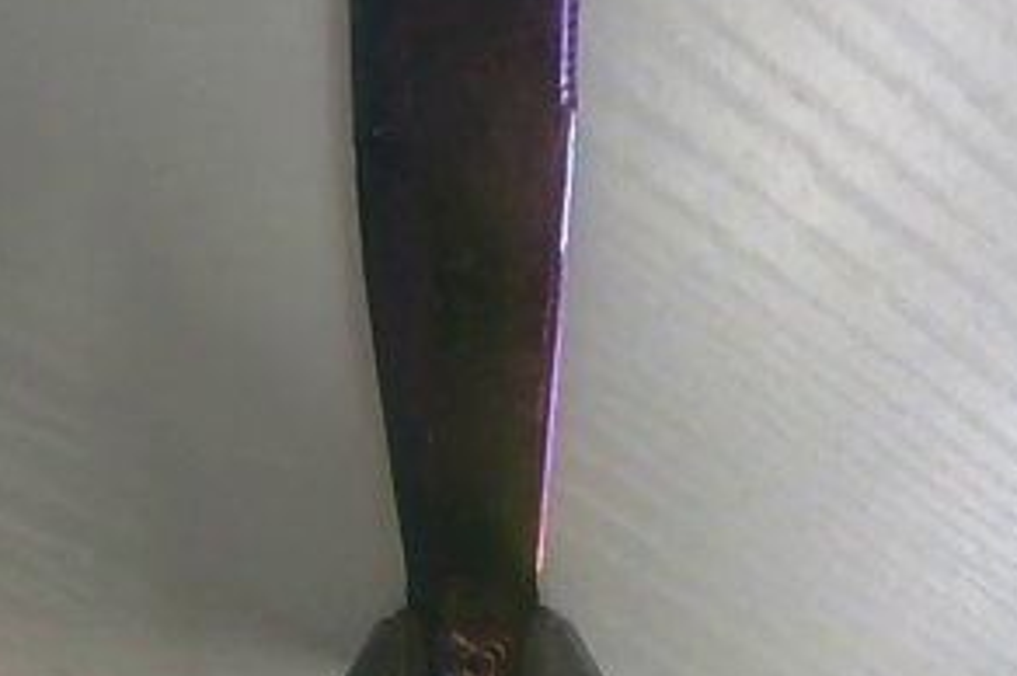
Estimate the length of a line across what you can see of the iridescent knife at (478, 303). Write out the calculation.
True size: about 1.9 cm
Endpoints: (372, 306), (560, 302)
Size in pixels = sqrt((560 - 372)^2 + (306 - 302)^2) = 188 px
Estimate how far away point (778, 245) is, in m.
0.138
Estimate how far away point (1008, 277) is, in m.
0.142
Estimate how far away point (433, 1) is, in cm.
12.0
